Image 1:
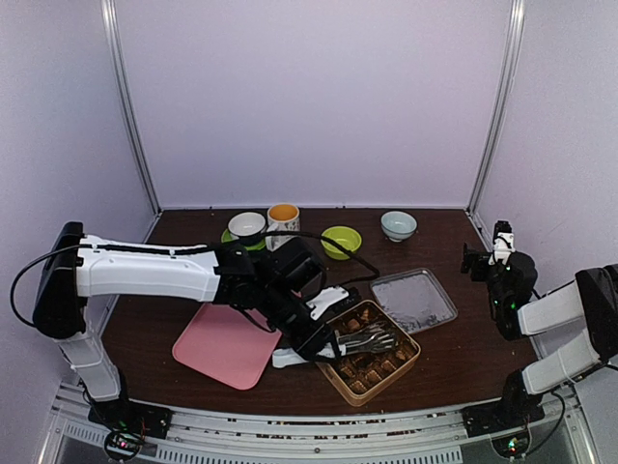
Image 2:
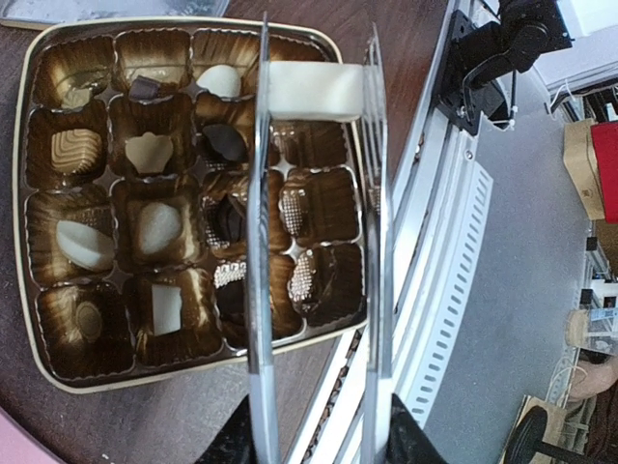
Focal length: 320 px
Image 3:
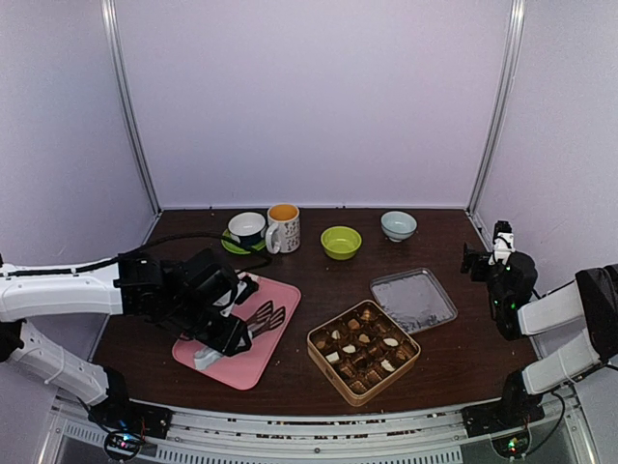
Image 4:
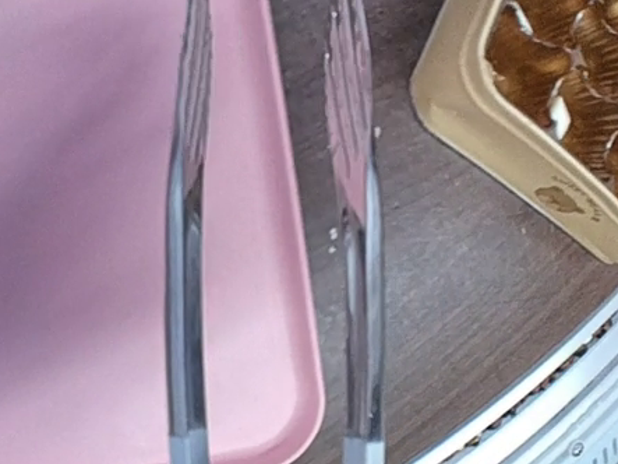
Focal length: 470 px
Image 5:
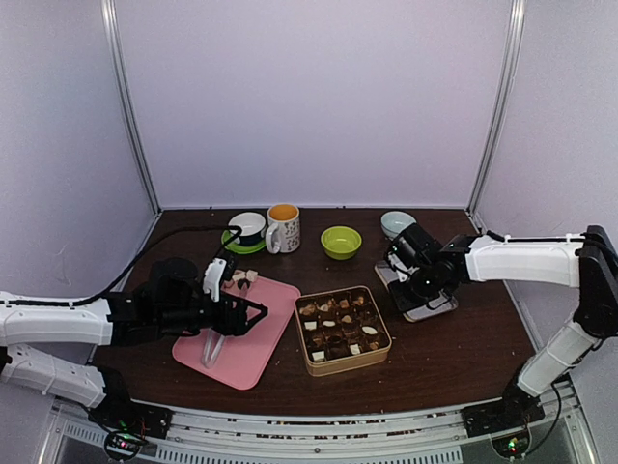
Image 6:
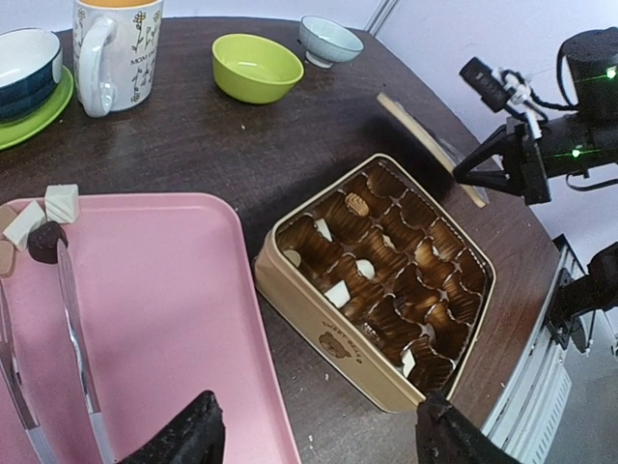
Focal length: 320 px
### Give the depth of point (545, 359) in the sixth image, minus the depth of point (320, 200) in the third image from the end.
6.5 inches

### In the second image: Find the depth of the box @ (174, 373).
5.0 inches

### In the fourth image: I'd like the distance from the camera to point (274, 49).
7.1 inches

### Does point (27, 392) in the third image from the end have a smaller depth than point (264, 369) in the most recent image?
yes

